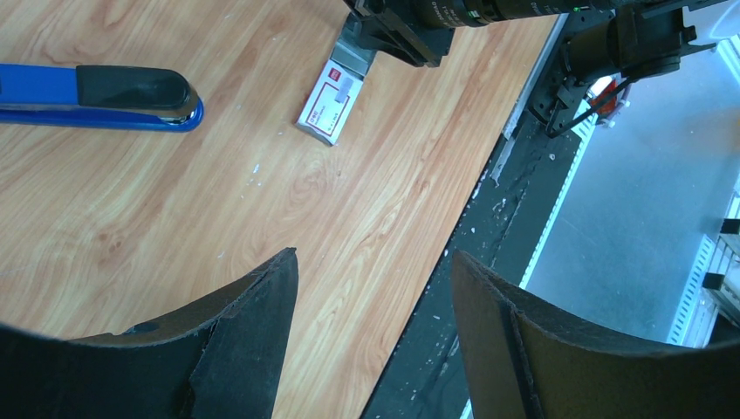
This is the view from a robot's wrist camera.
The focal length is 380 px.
Operator: Is the gripper more to the left than the blue stapler is?
Robot: No
